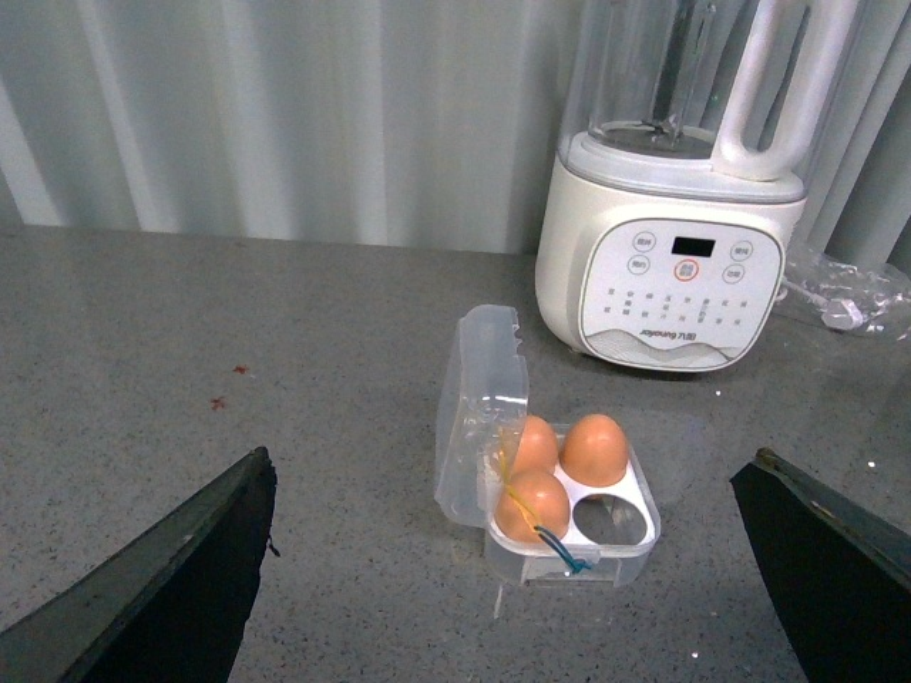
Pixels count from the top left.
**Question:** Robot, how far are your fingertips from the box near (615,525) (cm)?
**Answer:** 25.4cm.

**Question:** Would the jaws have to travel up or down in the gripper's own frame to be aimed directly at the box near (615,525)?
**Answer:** Down.

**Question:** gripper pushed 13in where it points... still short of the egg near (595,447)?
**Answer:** No.

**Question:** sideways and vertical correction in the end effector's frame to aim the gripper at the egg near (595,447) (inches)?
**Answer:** Right: 3.0in; down: 6.1in.

